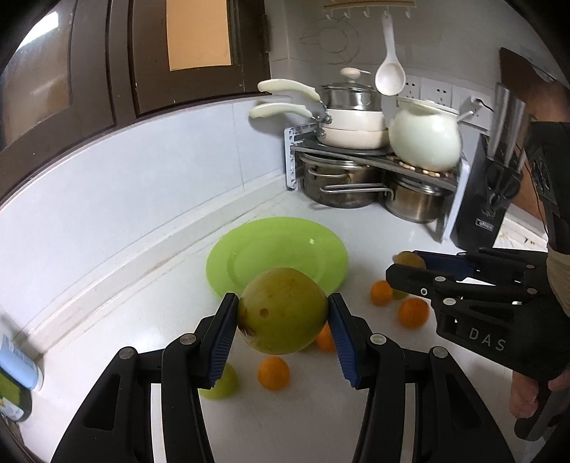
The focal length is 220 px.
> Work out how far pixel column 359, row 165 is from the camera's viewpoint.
approximately 41 centimetres
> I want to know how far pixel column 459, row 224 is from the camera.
approximately 36 centimetres
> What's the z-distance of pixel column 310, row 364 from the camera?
approximately 22 centimetres
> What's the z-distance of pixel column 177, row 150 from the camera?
approximately 33 centimetres
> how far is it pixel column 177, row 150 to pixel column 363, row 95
approximately 38 centimetres
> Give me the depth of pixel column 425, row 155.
approximately 31 centimetres
